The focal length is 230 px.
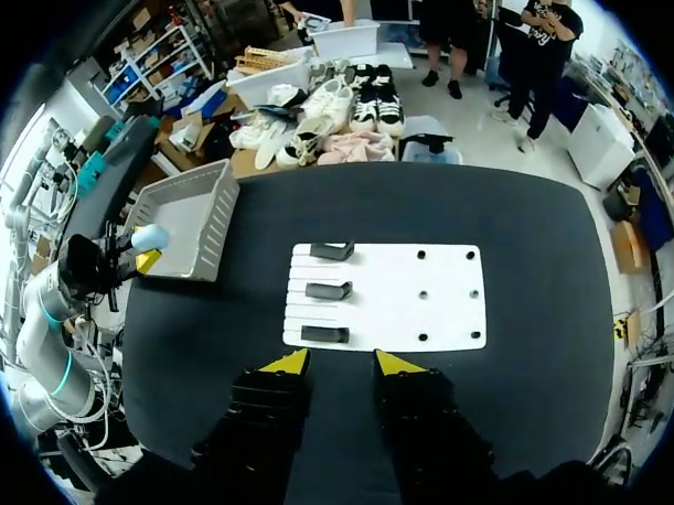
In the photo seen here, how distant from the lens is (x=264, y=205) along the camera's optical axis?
43.6 cm

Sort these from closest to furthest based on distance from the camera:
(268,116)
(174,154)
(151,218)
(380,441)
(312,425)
(380,441) < (312,425) < (151,218) < (268,116) < (174,154)

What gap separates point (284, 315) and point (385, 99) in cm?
83.9

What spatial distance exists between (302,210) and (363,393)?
0.319m

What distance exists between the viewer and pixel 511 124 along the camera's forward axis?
1.385 meters

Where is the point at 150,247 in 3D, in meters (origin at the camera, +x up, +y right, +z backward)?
(0.010, -0.236, -0.225)

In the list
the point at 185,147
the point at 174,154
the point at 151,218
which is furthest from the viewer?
the point at 185,147

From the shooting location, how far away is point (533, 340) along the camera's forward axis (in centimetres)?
25.2

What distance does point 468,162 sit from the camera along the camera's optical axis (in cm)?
128.6

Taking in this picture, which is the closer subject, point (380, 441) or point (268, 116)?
point (380, 441)

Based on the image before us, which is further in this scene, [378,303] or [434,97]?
[434,97]

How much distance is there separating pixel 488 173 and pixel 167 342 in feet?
2.437

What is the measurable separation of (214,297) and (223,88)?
2.115 m

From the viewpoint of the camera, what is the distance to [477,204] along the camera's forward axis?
358mm

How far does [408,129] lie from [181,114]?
8.835 ft

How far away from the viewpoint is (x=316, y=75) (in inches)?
36.22

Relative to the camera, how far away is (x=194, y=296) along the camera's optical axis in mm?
390

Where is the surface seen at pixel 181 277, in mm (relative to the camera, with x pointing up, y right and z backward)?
(-37, -253, -316)

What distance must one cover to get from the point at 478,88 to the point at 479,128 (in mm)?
838

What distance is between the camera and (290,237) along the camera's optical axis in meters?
0.395

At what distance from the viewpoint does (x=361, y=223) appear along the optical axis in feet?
1.251

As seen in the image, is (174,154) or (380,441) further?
(174,154)

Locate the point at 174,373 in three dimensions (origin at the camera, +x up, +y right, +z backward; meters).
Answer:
(-0.235, -0.327, -0.334)
